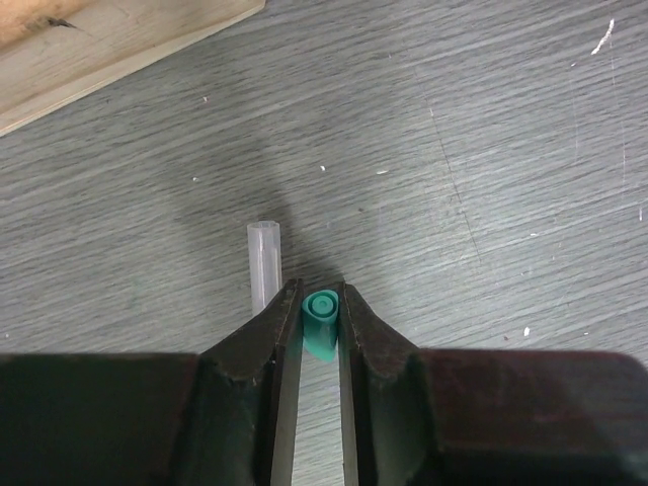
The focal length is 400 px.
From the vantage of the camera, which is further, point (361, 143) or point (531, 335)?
point (531, 335)

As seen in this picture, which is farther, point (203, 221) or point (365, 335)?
point (203, 221)

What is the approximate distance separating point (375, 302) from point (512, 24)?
4.29 inches

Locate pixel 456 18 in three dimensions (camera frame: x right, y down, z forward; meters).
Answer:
(0.044, -0.075, 0.131)

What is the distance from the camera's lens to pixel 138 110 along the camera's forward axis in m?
0.134

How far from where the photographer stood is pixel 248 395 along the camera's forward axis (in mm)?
46

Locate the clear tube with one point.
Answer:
[264, 258]

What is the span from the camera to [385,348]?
8.4 cm

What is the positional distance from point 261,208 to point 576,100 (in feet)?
0.391

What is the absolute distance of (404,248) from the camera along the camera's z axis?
0.151 metres

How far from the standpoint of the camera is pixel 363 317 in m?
0.105

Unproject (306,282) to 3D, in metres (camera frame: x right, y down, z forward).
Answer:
(-0.007, 0.015, 0.153)

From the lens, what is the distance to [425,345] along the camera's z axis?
0.163 meters

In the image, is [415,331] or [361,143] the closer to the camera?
[361,143]

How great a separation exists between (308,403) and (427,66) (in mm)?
138

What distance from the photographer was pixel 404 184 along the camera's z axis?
0.476 ft

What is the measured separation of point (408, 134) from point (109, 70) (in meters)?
0.098

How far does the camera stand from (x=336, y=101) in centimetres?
13.6
